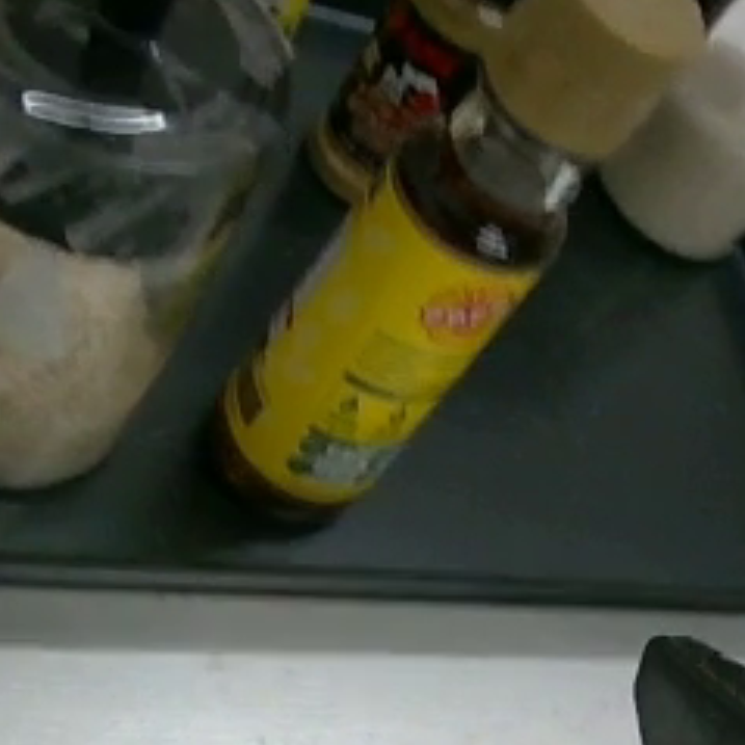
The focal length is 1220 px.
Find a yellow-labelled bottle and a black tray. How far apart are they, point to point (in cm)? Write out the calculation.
Yellow-labelled bottle: at (459, 225), depth ≈ 22.2 cm
Black tray: at (674, 437), depth ≈ 38.1 cm
Offset in the image plane ≈ 9.0 cm
Depth offset = 38.1 - 22.2 = 15.9 cm
Straight-line distance = sqrt(offset in the image plane^2 + depth offset^2) = sqrt(9.0^2 + 15.9^2) = 18.3 cm
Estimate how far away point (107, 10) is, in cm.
19.8
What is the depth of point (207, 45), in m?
0.21
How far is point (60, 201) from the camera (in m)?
0.20
